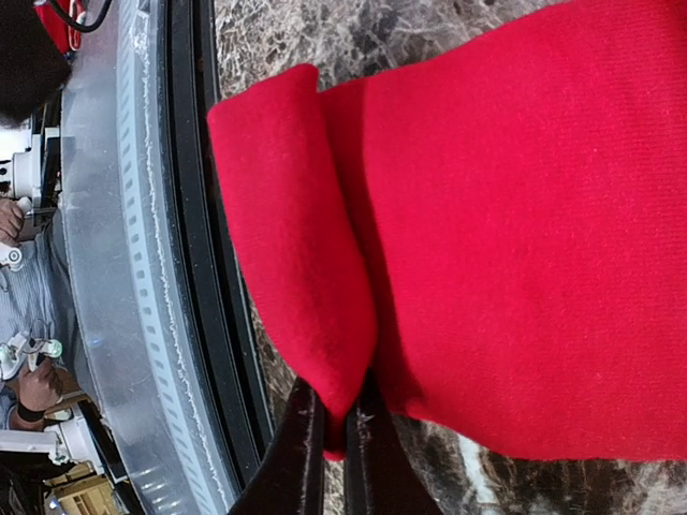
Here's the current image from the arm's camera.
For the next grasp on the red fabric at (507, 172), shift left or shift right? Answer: right
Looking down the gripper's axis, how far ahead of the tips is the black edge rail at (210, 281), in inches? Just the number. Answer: 2.4
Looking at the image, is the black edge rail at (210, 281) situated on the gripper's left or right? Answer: left
